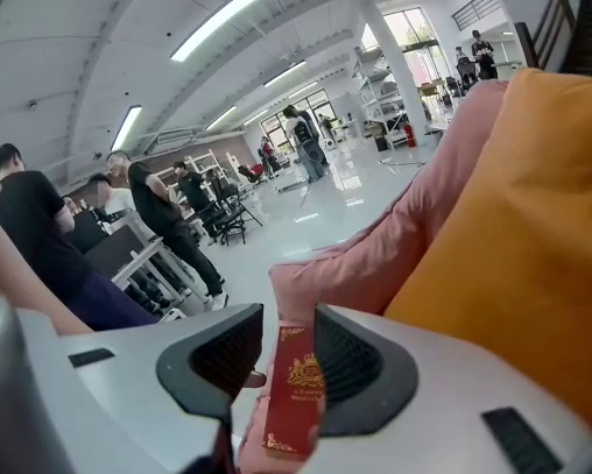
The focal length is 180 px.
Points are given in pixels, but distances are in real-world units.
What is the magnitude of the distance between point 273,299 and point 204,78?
3692 mm

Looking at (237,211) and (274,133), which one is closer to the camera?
(237,211)

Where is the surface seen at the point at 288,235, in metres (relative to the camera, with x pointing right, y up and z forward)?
(-0.087, 0.012, 2.019)

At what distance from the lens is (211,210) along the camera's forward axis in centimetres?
276.8

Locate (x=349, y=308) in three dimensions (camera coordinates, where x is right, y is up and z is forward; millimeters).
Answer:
(122, -165, 388)

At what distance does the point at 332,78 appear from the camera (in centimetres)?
379.8

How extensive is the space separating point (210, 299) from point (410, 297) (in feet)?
5.975

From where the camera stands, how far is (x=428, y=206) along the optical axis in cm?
28.3

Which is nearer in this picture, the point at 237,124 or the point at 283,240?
the point at 283,240

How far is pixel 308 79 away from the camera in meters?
3.748

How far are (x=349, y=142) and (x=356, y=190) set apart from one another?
3.088 m

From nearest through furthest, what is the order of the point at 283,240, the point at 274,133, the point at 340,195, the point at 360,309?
the point at 360,309, the point at 283,240, the point at 340,195, the point at 274,133

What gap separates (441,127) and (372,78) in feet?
5.237

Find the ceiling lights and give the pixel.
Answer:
(213, 23)

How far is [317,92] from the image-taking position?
3.984 m

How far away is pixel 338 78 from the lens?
376.9 centimetres

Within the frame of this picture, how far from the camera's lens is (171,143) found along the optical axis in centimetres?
373.1

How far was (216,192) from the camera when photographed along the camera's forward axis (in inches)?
100.89
